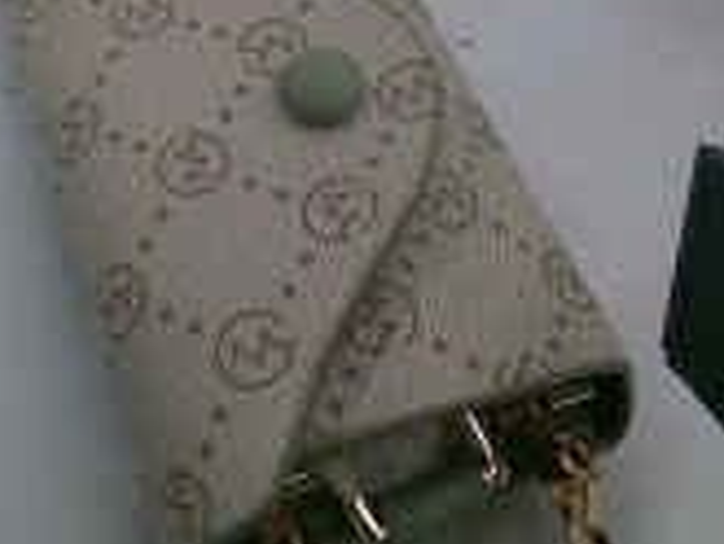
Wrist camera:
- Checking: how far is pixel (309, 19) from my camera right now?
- 11.7 centimetres
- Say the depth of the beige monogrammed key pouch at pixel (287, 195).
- 10.7 centimetres
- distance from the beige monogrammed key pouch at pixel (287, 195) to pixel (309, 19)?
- 2.5 centimetres
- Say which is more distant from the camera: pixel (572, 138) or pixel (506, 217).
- pixel (572, 138)
